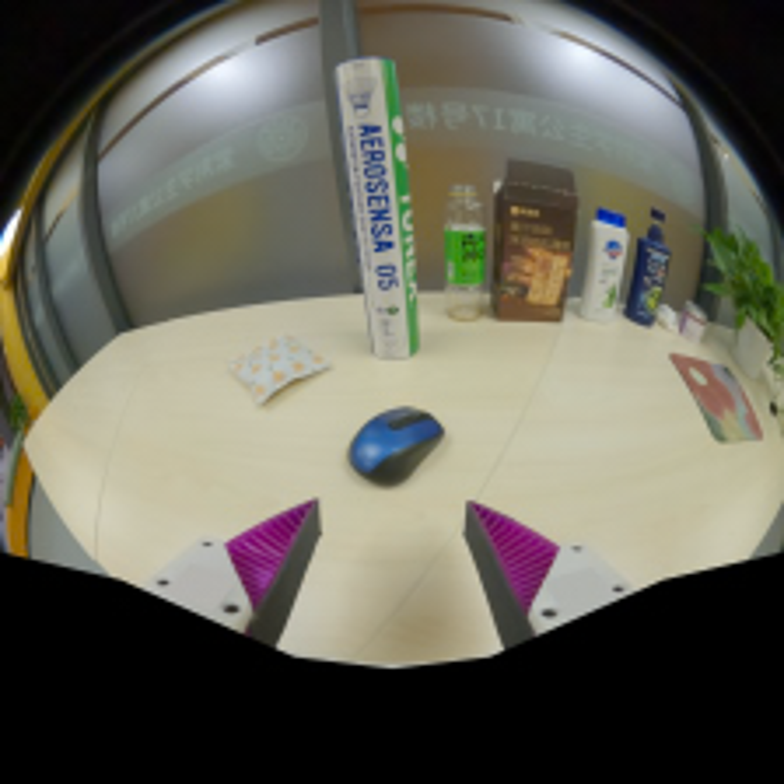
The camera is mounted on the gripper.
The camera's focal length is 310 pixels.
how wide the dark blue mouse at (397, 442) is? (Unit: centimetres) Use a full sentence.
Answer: The true width of the dark blue mouse at (397, 442) is 7.5 cm.
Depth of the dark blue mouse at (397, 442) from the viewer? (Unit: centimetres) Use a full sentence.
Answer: The dark blue mouse at (397, 442) appears at a camera distance of 25.2 cm.
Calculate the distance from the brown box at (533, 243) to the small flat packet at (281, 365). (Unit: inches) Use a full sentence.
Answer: A string stretched from the brown box at (533, 243) to the small flat packet at (281, 365) would measure 15.1 in.
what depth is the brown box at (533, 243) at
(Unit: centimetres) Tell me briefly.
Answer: The brown box at (533, 243) sits 36.4 cm from the camera.
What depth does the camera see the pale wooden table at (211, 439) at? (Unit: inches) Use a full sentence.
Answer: The depth of the pale wooden table at (211, 439) is 12.4 in.
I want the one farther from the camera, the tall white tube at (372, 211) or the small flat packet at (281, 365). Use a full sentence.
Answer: Between the tall white tube at (372, 211) and the small flat packet at (281, 365), the greater distance from the camera belongs to the small flat packet.
